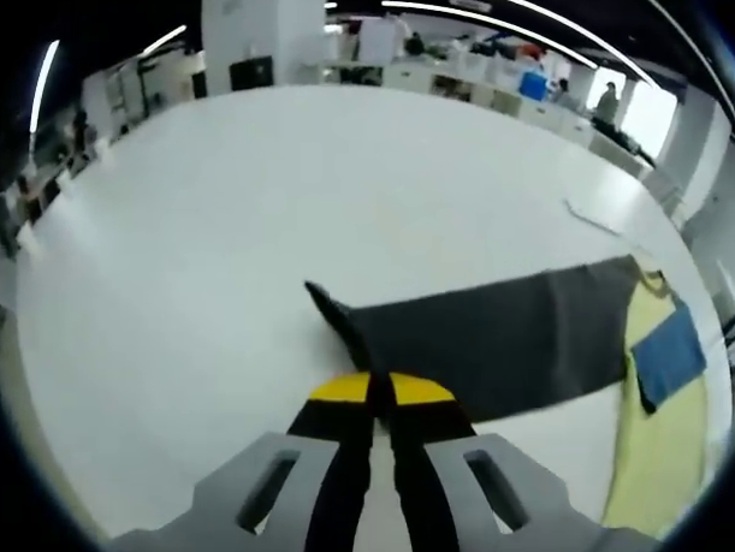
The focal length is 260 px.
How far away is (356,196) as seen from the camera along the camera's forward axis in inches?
10.77

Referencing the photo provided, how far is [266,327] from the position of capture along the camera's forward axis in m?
0.173

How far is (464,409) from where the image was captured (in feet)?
0.457

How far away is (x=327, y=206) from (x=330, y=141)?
0.612 feet

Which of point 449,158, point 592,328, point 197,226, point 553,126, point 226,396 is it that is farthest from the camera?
point 553,126

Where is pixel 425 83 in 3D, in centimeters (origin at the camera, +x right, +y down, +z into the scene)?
(44.4, -152.6, 157.4)

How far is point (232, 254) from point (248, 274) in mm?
34

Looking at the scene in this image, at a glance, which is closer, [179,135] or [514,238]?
[514,238]

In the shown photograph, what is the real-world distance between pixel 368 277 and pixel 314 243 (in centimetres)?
6.1

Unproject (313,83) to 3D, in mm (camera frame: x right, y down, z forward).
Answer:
(-566, -1912, 1988)

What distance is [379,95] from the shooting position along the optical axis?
0.625 metres

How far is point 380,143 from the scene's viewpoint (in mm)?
373

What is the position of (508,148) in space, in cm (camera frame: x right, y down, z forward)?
(29.0, -26.3, 42.4)

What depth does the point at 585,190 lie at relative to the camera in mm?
358

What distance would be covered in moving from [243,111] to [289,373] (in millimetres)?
723

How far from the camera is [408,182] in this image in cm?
29.9

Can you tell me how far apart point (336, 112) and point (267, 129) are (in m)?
0.163

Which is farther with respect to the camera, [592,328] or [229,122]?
[229,122]

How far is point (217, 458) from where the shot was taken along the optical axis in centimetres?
11.0

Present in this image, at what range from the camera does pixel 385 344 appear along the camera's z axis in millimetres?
169

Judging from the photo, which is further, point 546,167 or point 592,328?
point 546,167

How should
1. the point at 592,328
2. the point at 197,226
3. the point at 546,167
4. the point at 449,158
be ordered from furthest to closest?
the point at 546,167 → the point at 449,158 → the point at 197,226 → the point at 592,328

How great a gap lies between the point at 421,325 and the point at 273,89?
101.4cm
